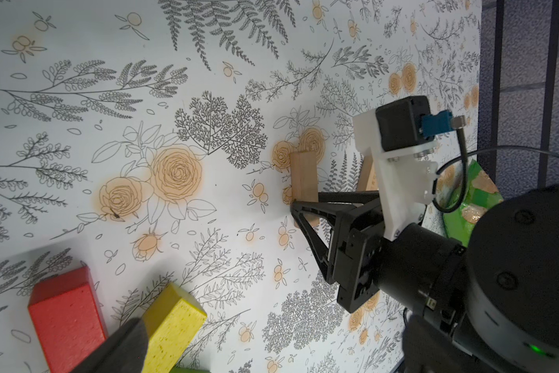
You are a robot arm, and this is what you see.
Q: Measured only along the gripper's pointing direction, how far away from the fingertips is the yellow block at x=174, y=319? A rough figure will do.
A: 6 centimeters
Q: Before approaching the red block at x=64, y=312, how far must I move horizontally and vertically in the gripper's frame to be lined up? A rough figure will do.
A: 12 centimeters to the left, 4 centimeters down
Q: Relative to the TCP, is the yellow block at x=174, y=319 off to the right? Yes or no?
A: no
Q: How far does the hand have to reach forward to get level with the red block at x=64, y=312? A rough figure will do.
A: 4 centimeters
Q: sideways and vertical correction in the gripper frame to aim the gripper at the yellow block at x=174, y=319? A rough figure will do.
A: 7 centimeters to the left, 8 centimeters down
